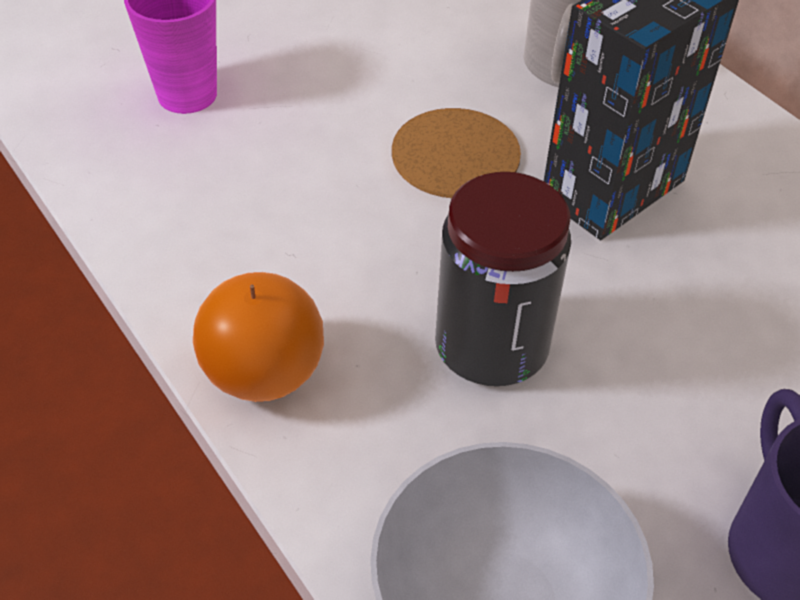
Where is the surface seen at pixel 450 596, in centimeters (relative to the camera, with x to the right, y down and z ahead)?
(2.8, 16.2, 57.8)

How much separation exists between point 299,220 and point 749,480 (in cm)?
35.2

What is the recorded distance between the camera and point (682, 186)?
0.795 metres

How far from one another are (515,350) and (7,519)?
1038mm

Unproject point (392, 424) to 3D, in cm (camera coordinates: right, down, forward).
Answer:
(-0.5, 7.7, 65.4)

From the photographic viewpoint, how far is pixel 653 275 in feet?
2.417

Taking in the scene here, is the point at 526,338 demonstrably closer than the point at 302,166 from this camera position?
Yes

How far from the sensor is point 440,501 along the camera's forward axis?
23.28 inches

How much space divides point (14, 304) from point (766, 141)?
1.249 metres

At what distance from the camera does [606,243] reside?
756mm

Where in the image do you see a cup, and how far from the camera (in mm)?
(178, 50), 786 mm

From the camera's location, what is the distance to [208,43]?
2.620 feet

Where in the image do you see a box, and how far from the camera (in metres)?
(632, 103), 0.661 metres

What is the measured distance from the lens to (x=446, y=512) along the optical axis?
594 millimetres

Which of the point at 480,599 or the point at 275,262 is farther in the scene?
the point at 275,262

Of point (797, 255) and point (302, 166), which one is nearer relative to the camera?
point (797, 255)

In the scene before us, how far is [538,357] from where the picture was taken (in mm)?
660

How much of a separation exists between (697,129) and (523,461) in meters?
0.304

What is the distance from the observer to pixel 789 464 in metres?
0.591
